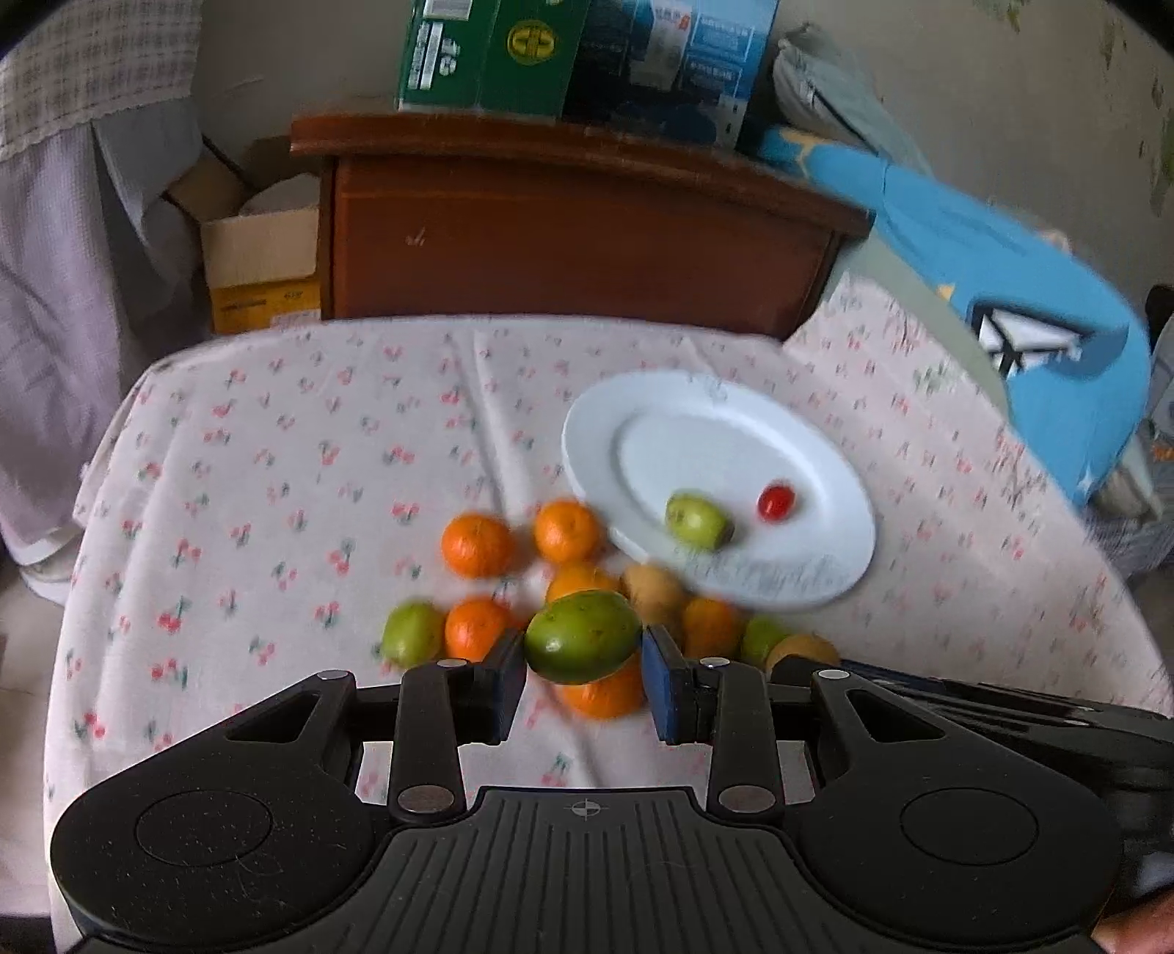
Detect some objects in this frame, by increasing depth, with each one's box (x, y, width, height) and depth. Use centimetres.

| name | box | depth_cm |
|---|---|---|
| orange fruit | [558, 652, 87, 67] | 19.5 |
| orange fruit | [444, 597, 70, 65] | 20.2 |
| brown fruit | [764, 634, 78, 41] | 21.2 |
| orange fruit | [682, 597, 63, 61] | 22.3 |
| orange fruit | [545, 562, 75, 43] | 22.8 |
| orange fruit | [440, 513, 74, 65] | 23.3 |
| brown fruit | [621, 564, 67, 49] | 23.6 |
| orange fruit | [533, 499, 70, 66] | 24.9 |
| red cherry tomato | [757, 484, 40, 39] | 30.2 |
| white plate | [562, 371, 313, 239] | 33.4 |
| brown wooden headboard | [291, 113, 579, 225] | 34.2 |
| gray fabric bag | [773, 23, 159, 152] | 40.3 |
| cardboard box | [168, 155, 153, 179] | 40.8 |
| cardboard box | [565, 0, 211, 148] | 45.9 |

